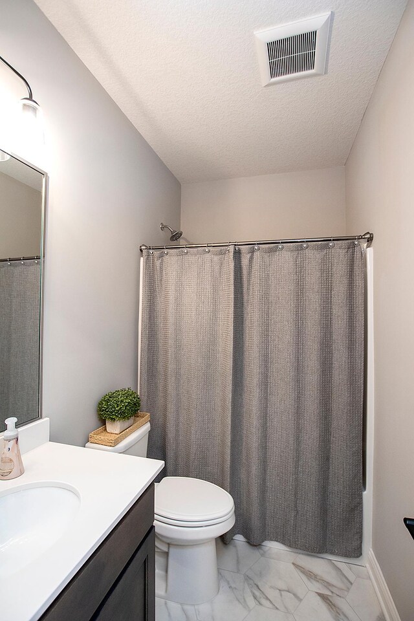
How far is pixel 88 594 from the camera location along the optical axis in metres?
0.71

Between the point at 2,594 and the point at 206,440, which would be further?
the point at 206,440

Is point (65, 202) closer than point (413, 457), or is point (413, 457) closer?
point (413, 457)

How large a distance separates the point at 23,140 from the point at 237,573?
2.19 m

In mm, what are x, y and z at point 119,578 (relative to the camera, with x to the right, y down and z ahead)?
(-225, 694, 844)

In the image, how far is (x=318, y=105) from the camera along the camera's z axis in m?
1.84

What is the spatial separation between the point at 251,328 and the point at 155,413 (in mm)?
826

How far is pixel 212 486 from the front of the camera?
1.71 metres

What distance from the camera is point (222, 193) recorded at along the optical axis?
2.84m

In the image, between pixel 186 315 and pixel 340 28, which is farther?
pixel 186 315

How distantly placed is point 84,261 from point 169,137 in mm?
1146

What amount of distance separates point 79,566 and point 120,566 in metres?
0.23

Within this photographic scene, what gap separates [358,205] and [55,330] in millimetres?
1916

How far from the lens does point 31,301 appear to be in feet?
4.11

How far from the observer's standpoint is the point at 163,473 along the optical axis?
2082mm

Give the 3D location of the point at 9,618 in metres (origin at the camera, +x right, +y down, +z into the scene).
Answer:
(-0.32, 0.50, 0.53)

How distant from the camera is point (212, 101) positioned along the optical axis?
1.81 meters

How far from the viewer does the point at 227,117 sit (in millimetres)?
1951

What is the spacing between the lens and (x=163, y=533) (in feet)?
4.74

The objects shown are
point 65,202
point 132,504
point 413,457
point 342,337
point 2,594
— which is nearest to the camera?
point 2,594

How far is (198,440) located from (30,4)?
2.18 m

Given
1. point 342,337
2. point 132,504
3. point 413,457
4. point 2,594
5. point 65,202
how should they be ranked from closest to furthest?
point 2,594
point 132,504
point 413,457
point 65,202
point 342,337

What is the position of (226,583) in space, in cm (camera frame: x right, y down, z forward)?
(10, 134, 160)
